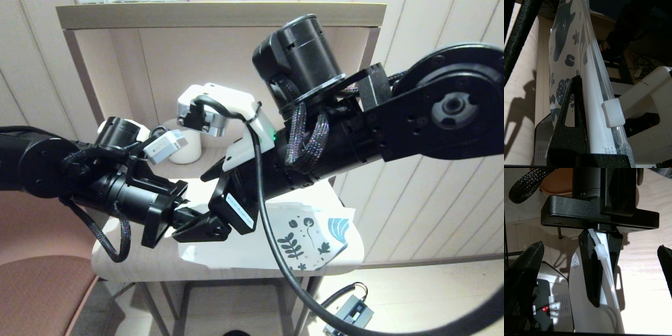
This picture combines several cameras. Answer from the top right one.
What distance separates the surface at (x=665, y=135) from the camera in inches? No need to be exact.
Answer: Roughly 11 in.
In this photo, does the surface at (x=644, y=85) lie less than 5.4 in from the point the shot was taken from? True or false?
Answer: False
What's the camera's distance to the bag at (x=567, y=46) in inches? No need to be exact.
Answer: Depth: 6 in.
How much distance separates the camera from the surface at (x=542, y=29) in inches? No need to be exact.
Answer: The camera is 54 in from the surface at (x=542, y=29).
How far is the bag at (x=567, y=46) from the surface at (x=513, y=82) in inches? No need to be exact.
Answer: Best guess: 4 in.
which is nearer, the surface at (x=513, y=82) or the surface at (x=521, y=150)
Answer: Should be the surface at (x=521, y=150).
